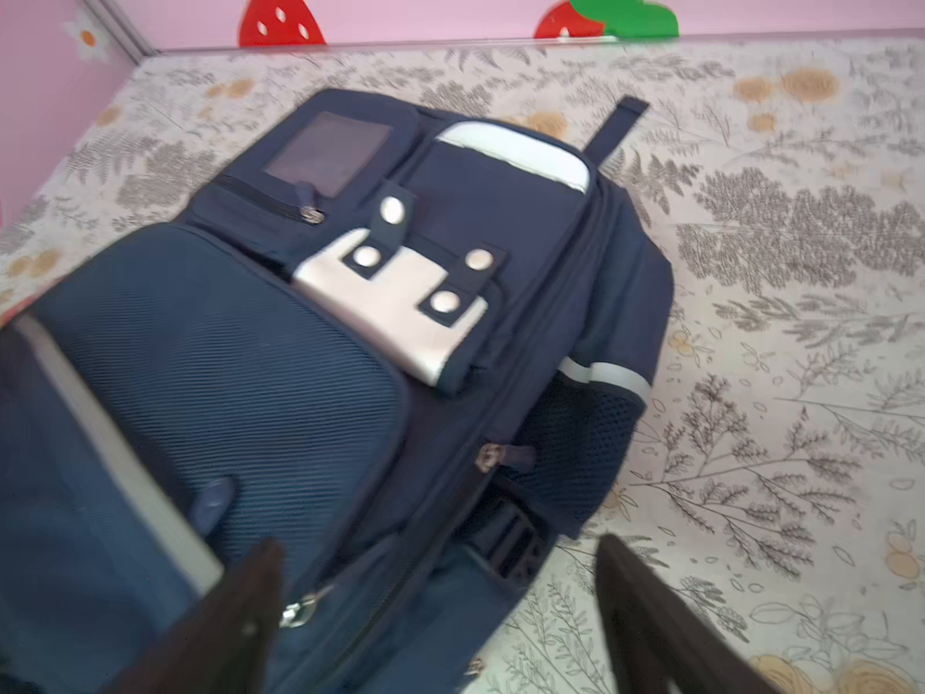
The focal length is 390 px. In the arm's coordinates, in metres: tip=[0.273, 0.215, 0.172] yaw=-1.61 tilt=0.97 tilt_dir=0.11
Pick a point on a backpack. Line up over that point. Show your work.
Backpack: pixel (350, 365)
Where the gripper would land: (477, 559)
Error right in the image ≈ -0.051 m
Error up in the image ≈ 0.075 m
Image right, in the arm's axes = (cos(yaw), sin(yaw)) = (cos(-1.61), sin(-1.61)) = (-0.039, -0.999)
Image up, in the arm's axes = (-sin(yaw), cos(yaw)) = (0.999, -0.039)
Move = error right × image right + error up × image up = -0.051 × (-0.039, -0.999) + 0.075 × (0.999, -0.039) = (0.077, 0.048) m
New position = tip + move = (0.273, 0.215) + (0.077, 0.048) = (0.350, 0.263) m
Length of the move = √(0.077² + 0.048²) = 0.091 m
Lined up to begin with (within 0.02 m)? 0.091 ≥ 0.02, so no
